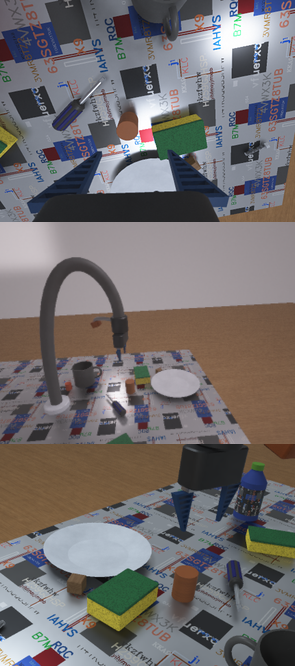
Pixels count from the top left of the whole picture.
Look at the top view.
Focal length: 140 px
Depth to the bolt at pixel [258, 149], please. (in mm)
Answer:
About 332 mm
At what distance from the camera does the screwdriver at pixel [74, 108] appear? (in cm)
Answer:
About 25.9 cm
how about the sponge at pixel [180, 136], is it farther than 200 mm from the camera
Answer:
Yes
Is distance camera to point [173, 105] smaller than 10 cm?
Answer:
No
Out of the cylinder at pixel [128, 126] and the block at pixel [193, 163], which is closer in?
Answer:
The cylinder
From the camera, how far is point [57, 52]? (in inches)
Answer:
About 9.9 in
